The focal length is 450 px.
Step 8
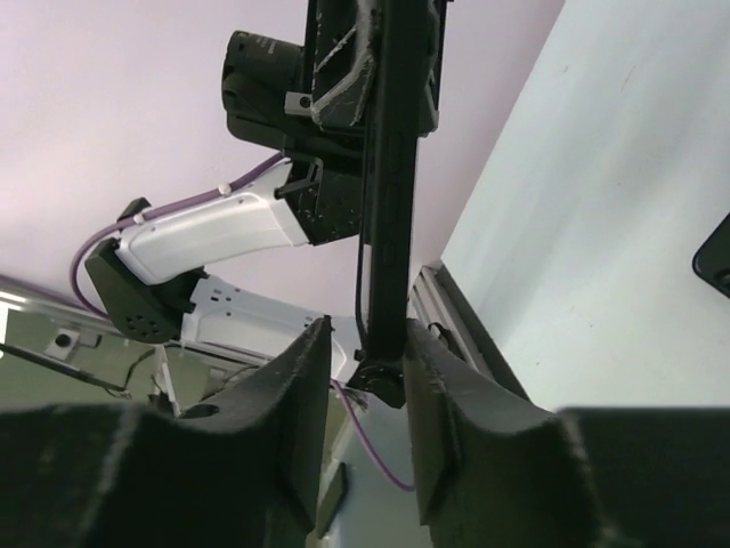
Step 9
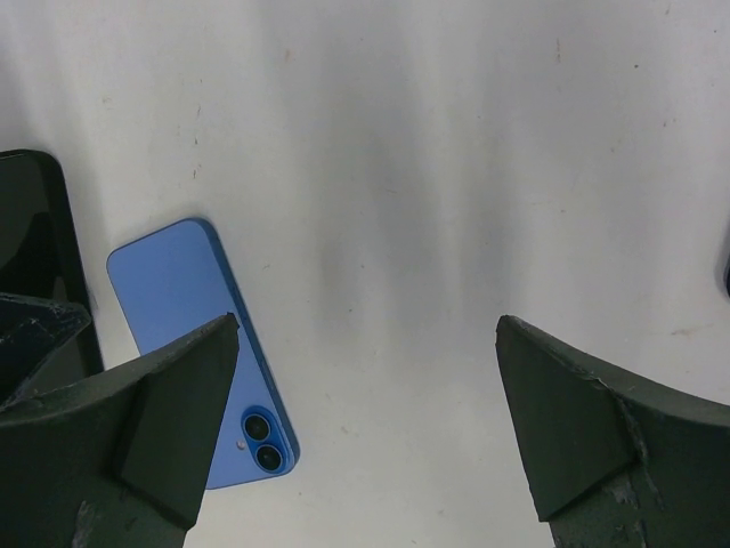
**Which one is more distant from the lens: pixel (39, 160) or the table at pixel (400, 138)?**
pixel (39, 160)

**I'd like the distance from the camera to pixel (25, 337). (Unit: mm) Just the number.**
213

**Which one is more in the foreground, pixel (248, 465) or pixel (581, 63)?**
pixel (581, 63)

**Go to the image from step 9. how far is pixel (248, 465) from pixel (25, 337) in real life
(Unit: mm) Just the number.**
128

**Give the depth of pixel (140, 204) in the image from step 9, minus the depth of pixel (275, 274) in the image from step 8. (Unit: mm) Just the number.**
-581

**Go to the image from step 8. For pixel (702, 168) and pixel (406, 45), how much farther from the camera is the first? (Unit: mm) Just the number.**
202

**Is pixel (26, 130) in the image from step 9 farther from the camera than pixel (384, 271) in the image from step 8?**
Yes

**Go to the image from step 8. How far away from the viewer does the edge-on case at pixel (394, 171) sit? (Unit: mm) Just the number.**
130

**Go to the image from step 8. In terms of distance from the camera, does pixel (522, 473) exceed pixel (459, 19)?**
No

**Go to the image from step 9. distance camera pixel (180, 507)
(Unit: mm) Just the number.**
105

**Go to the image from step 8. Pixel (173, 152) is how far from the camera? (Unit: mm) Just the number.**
680

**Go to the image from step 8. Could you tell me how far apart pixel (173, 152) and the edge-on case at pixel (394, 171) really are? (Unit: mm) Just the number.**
650

